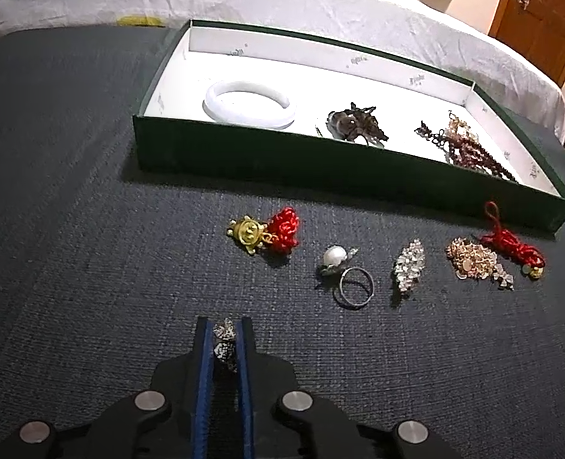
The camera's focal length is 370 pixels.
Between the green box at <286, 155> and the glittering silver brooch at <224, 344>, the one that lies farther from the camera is the green box.
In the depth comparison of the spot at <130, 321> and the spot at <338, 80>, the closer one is the spot at <130, 321>.
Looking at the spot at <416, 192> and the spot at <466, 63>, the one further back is the spot at <466, 63>.
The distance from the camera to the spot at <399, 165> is 20 centimeters.
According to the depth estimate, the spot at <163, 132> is 18 centimeters from the camera.
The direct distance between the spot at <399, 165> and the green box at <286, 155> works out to 6 centimeters.
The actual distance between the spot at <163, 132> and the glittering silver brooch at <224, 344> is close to 11 centimeters.
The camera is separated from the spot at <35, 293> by 13 centimeters.
